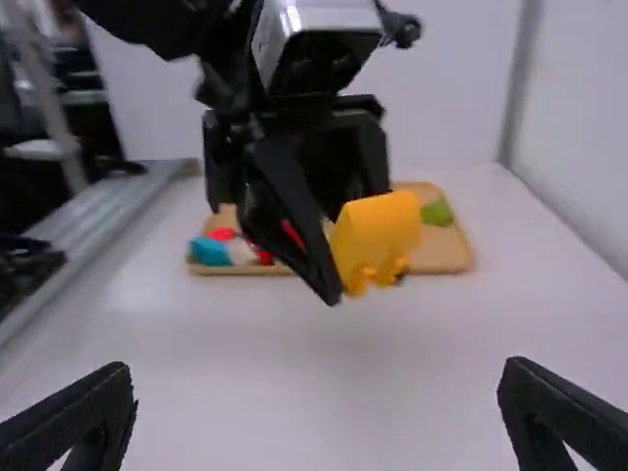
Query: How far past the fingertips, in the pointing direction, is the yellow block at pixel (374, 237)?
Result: 65 millimeters
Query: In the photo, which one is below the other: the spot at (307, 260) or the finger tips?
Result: The finger tips
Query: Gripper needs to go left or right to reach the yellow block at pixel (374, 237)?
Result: Right
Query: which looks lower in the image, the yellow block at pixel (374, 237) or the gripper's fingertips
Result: The gripper's fingertips
